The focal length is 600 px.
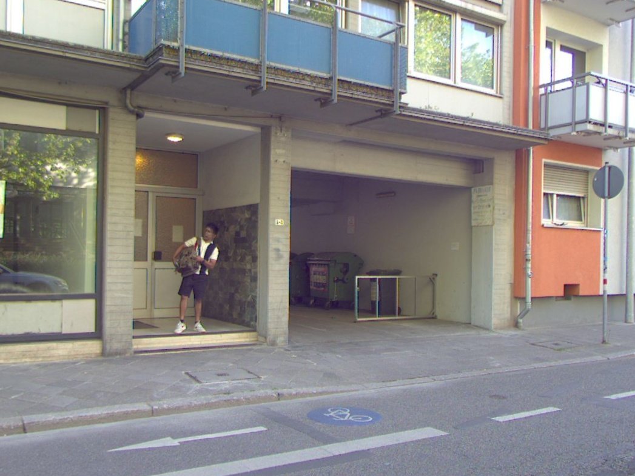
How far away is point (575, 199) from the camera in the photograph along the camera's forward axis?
14538 mm

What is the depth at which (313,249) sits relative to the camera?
16027 millimetres

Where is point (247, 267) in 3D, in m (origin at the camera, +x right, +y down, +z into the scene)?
(-1.16, 0.47, 9.73)

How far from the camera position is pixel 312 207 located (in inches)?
682

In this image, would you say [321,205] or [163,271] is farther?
[321,205]

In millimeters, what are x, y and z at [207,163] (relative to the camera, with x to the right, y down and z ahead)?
(-2092, -1349, 11168)

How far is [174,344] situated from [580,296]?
9.96 meters

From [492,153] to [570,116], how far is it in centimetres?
160

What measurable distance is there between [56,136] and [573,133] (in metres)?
10.3

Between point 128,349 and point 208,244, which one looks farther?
point 208,244

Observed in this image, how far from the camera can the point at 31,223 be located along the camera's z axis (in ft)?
40.5

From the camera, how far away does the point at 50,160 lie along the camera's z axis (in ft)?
34.5

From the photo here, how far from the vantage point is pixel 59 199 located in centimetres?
969

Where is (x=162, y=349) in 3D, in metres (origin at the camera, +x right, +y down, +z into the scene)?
(-2.20, 1.52, 8.31)

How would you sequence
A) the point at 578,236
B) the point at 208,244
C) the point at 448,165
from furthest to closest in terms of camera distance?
1. the point at 578,236
2. the point at 448,165
3. the point at 208,244

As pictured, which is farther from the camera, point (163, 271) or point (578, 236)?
point (578, 236)

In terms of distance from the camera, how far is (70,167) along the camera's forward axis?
901 cm

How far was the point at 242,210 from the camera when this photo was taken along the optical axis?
389 inches

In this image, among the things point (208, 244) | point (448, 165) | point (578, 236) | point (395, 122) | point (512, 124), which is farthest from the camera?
point (578, 236)

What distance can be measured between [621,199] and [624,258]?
4.39 ft

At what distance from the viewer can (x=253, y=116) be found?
9.35m

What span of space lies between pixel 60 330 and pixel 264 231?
11.0ft

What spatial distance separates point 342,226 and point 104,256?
31.0ft
